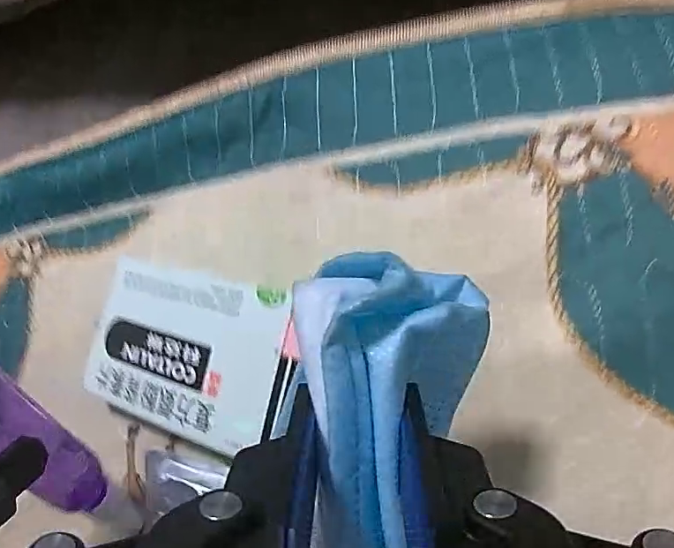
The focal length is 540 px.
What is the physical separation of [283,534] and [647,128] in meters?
0.21

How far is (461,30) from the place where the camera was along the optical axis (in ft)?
0.80

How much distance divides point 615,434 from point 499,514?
128 millimetres

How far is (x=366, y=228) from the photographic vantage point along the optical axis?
235 millimetres

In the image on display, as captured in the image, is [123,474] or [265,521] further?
[123,474]

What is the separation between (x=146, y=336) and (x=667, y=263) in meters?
0.23

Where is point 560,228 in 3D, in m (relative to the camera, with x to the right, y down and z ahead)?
(0.089, -0.018, 0.203)

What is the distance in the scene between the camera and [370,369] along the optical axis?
0.11 metres

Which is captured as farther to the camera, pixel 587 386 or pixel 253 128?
pixel 253 128

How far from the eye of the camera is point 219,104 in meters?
0.28

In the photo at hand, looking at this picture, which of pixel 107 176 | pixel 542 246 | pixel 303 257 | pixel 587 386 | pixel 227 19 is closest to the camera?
pixel 587 386

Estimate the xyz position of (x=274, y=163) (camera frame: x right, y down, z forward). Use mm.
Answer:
(-31, -54, 262)

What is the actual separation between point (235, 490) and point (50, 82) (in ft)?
2.94

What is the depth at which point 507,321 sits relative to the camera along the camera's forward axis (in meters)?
0.20

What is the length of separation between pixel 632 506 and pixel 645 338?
2.51 inches

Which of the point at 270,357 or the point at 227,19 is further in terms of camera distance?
the point at 227,19

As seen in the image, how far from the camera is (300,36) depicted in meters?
0.59

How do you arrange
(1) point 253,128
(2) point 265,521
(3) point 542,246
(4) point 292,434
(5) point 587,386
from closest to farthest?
1. (2) point 265,521
2. (4) point 292,434
3. (5) point 587,386
4. (3) point 542,246
5. (1) point 253,128

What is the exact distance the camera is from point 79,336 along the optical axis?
0.28 m

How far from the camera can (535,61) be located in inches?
8.82

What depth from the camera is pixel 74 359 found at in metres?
0.28

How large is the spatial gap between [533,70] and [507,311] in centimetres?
11.2

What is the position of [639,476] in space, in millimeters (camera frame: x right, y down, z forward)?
(110, 75, 166)
